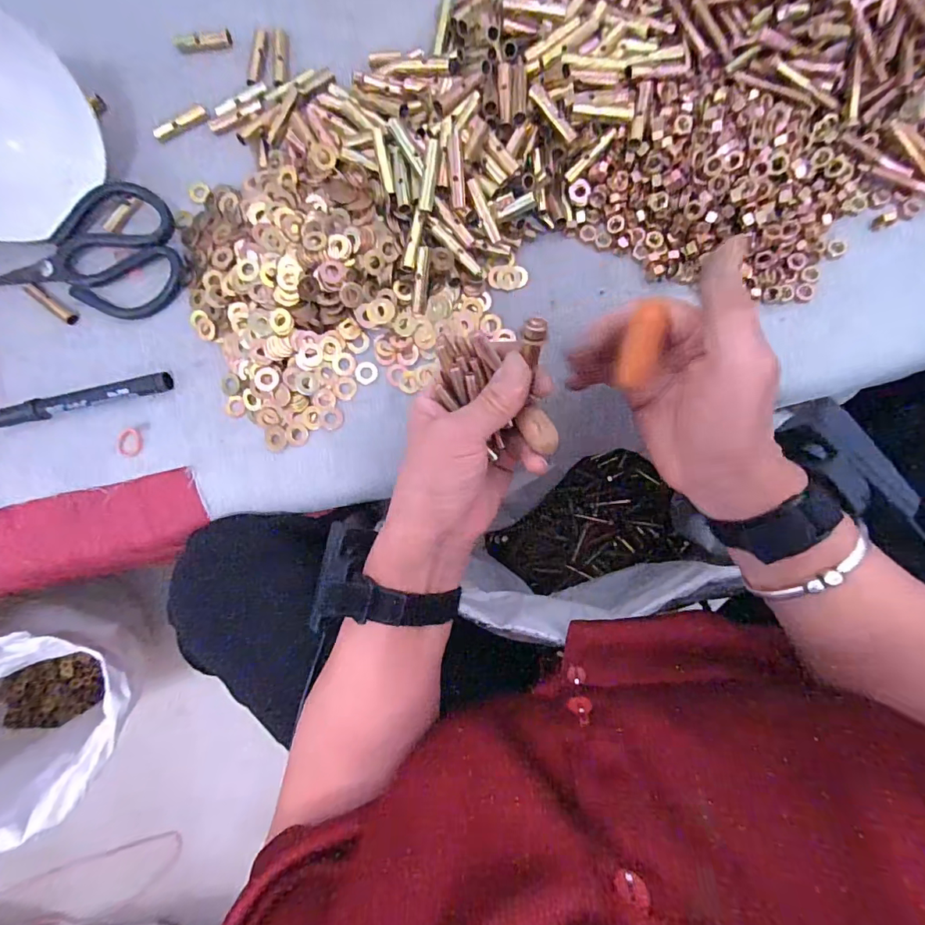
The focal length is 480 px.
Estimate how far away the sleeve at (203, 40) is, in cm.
37.3
